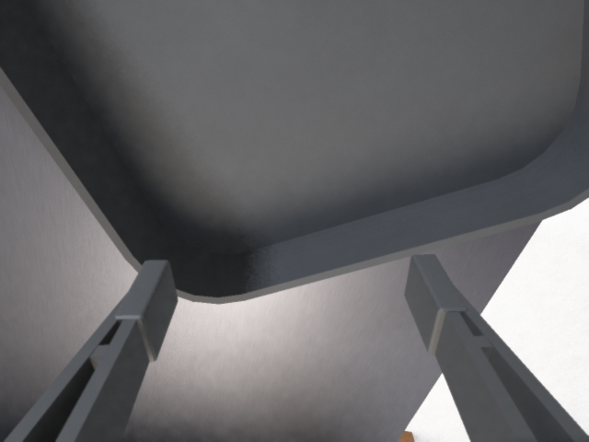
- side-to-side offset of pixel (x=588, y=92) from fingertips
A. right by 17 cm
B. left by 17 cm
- A
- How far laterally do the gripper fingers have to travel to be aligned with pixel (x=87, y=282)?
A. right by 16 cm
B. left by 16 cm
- B
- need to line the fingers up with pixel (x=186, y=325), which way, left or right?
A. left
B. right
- A
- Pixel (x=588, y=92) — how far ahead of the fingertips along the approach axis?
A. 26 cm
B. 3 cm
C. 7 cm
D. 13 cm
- D
